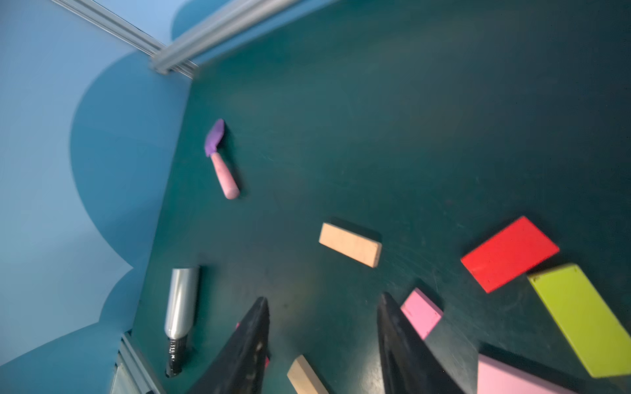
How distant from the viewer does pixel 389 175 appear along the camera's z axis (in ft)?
0.861

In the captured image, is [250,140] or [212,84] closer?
[250,140]

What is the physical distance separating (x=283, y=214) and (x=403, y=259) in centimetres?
18.4

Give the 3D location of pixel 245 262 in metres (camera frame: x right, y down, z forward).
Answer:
(-0.122, 0.130, 0.377)

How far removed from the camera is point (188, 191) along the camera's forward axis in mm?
539

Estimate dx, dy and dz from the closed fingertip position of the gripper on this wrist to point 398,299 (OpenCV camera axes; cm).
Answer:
(8.6, 6.6, 13.9)

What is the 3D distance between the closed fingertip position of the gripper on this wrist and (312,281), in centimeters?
21.4

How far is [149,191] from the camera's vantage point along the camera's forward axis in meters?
0.613

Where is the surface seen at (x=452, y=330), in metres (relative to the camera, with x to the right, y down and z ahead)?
(0.124, 0.128, 0.203)

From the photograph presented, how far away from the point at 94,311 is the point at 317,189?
2.191 ft

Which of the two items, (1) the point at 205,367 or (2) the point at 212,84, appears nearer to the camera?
(1) the point at 205,367

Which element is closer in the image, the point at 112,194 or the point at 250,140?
the point at 250,140

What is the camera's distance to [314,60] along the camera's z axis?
1.225 ft

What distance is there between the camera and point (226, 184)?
0.408 m

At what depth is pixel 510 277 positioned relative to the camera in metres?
0.177

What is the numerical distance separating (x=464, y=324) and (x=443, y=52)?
26.4 cm

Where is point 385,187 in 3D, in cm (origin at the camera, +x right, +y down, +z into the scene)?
(8.1, 0.7, 26.2)

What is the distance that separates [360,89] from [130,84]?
616 millimetres

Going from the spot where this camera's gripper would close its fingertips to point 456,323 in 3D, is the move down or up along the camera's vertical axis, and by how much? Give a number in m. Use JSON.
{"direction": "down", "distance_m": 0.072}

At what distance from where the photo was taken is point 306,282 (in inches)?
11.82

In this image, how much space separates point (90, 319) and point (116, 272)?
0.354 feet

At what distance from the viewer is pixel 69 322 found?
1.705ft

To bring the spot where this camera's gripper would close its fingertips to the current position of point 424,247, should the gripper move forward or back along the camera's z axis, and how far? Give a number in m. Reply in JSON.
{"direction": "forward", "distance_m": 0.134}

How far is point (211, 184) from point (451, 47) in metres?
0.471

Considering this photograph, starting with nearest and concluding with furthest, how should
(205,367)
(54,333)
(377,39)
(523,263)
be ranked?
1. (523,263)
2. (377,39)
3. (205,367)
4. (54,333)

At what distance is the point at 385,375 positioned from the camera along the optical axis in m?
0.087

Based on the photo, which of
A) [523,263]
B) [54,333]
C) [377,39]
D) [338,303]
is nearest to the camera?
[523,263]
